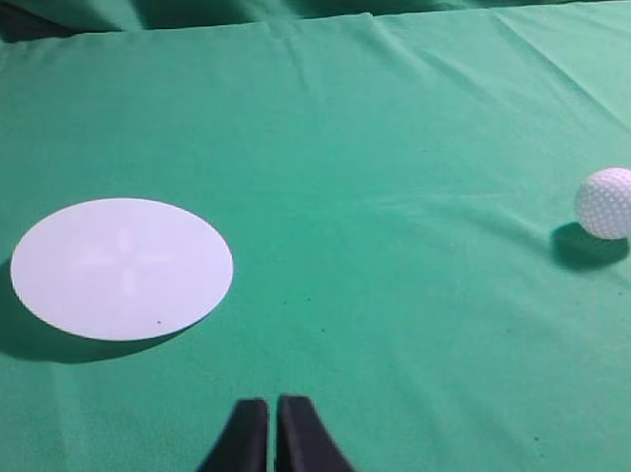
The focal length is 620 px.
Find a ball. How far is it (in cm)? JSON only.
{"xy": [615, 204], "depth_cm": 33.6}
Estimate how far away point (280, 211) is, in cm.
39.6
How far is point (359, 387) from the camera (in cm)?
28.5
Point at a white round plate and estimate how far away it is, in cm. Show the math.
Location: (121, 268)
Opposite edges: (10, 269), (232, 269)
Size in pixels = 232 - 10 = 222 px
Actual size ≈ 11.8 cm
Distance = focal length * actual size / size in pixels = 620 * 11.8 / 222 = 33.0 cm
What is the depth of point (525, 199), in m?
0.40
